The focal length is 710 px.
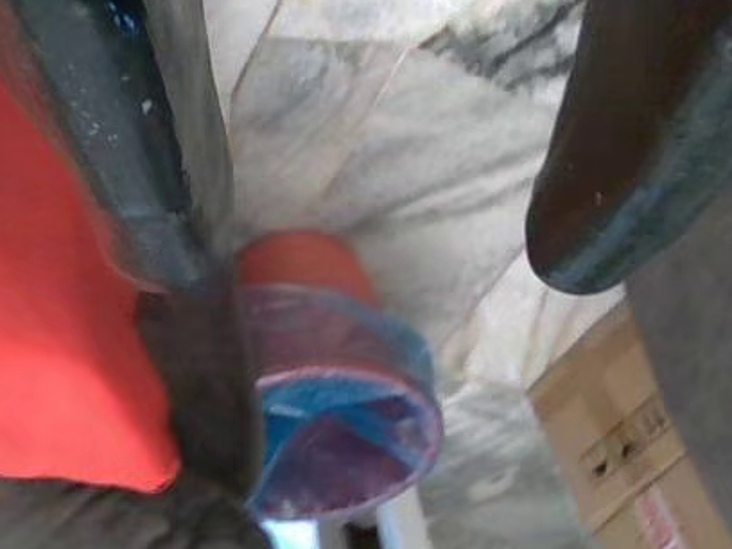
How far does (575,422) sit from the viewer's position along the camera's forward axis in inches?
40.91

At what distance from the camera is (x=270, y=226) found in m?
0.857

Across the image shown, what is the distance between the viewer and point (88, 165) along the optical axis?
0.064 m

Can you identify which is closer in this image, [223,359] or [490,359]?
[223,359]

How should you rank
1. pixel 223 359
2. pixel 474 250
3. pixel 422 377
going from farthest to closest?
pixel 474 250 → pixel 422 377 → pixel 223 359

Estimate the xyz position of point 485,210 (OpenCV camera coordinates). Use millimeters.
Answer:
(145, -78, 882)

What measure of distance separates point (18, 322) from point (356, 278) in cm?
57.4

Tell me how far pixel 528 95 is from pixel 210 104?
74.7cm

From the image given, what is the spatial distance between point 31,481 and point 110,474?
4.1 cm

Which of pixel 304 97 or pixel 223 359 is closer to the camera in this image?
pixel 223 359

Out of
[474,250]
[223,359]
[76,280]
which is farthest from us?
[474,250]

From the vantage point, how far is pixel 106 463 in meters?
0.288

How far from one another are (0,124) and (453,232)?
2.147ft

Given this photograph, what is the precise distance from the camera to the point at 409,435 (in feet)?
2.498

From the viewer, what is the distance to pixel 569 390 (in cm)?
105.9

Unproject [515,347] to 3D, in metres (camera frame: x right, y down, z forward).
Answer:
(0.220, 0.108, 1.063)

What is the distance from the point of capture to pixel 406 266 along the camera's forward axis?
92.8cm

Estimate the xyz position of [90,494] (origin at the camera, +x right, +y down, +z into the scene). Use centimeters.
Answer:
(-12.4, 9.9, 31.1)

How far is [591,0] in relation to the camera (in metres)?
0.090

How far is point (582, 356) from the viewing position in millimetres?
1056

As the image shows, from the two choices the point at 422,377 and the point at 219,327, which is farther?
the point at 422,377

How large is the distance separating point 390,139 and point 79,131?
751 mm

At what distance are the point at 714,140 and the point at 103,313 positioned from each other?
272mm
